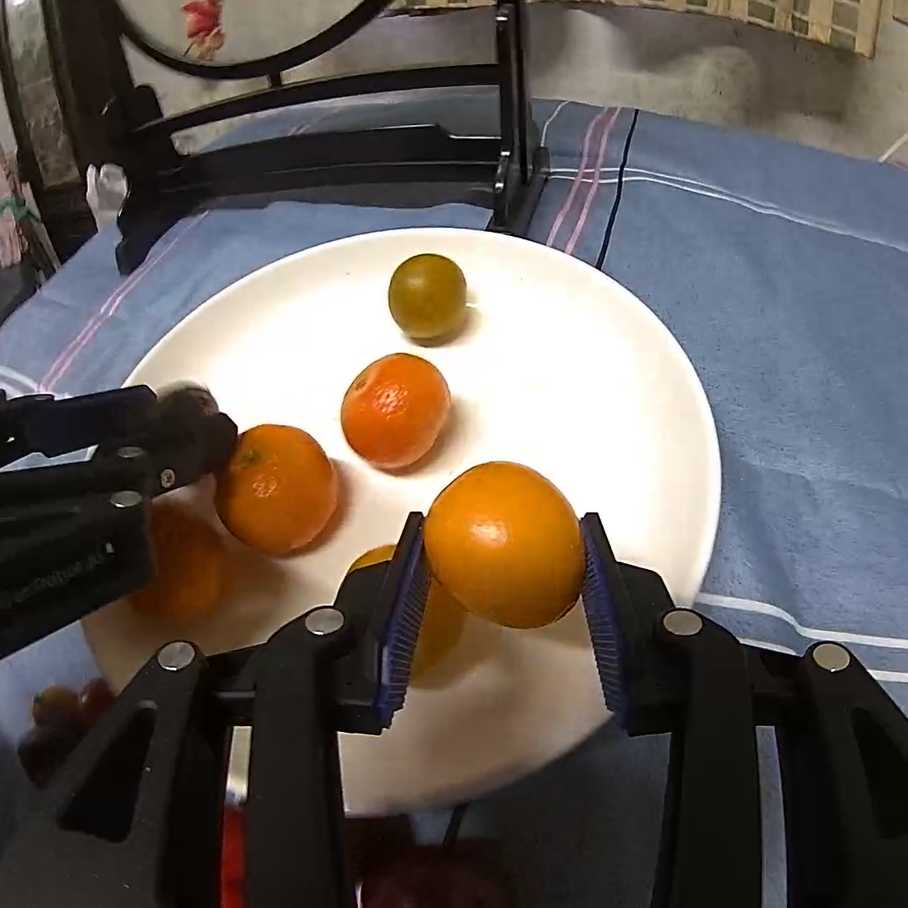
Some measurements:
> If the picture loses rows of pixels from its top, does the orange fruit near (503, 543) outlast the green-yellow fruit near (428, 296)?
Yes.
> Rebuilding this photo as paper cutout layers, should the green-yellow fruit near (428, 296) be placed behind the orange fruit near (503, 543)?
Yes.
